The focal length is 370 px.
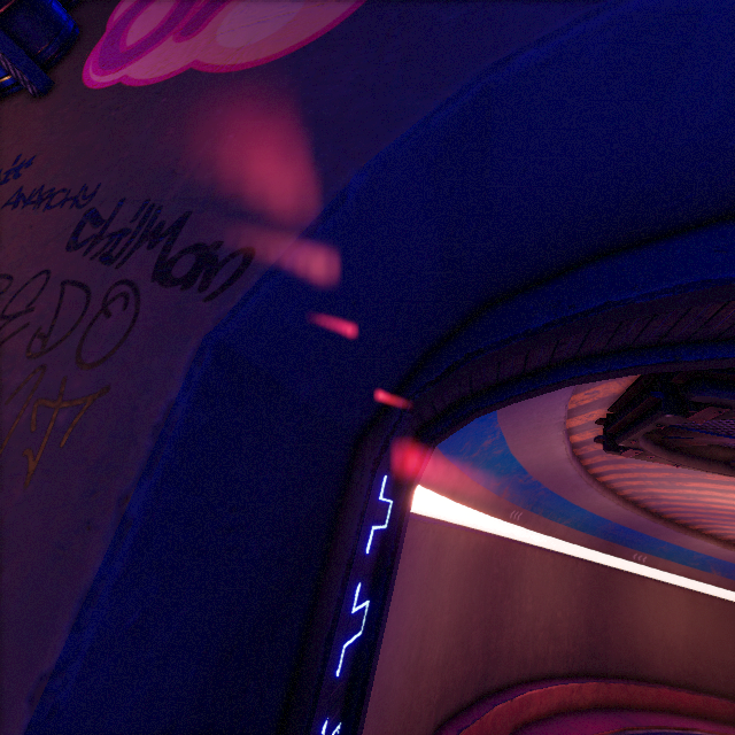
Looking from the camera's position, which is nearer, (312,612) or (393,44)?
(393,44)

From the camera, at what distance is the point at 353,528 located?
379cm

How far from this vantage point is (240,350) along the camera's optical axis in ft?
6.88

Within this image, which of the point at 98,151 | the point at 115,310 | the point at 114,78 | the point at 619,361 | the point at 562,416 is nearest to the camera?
the point at 115,310

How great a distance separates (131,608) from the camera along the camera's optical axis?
5.52ft

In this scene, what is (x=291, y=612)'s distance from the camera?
3.18 metres

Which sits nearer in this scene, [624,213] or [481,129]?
[481,129]

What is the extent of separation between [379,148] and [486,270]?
199 centimetres

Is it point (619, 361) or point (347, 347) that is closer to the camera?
point (347, 347)

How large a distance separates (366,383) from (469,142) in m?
2.07

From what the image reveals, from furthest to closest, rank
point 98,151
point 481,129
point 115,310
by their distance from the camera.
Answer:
point 98,151
point 481,129
point 115,310

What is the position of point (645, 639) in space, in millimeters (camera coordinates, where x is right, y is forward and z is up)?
(19194, 25328, -18719)

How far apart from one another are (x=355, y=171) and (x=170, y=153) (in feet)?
5.24

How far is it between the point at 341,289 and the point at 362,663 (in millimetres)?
5327

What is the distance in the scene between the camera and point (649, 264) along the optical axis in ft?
13.1

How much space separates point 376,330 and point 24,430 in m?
2.32

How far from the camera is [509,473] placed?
1384 cm

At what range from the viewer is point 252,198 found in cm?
222

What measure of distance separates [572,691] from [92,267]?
28801 mm

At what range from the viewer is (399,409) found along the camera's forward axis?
4.15 m

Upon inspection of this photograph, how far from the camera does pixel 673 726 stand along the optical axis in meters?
21.9

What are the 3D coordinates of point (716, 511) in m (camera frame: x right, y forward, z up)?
(18.94, 19.97, -7.83)

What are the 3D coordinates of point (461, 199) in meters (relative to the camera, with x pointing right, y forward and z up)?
(0.69, 2.71, 1.24)
